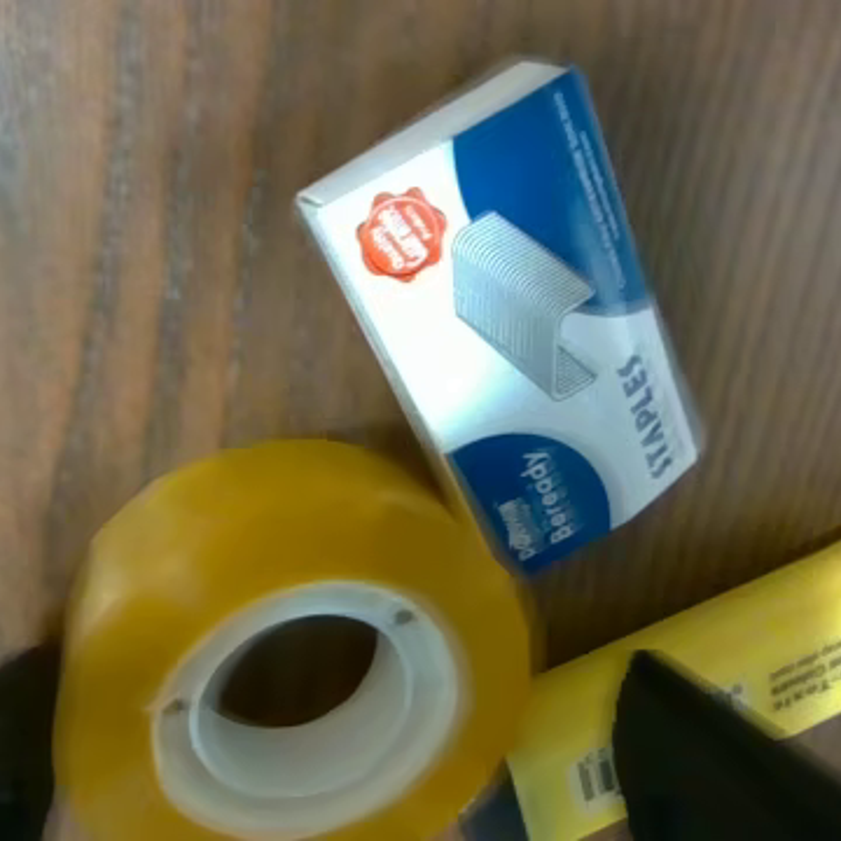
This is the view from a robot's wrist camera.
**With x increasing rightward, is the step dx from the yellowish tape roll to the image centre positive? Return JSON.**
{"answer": "yes"}

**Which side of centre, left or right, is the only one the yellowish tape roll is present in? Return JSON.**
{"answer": "left"}

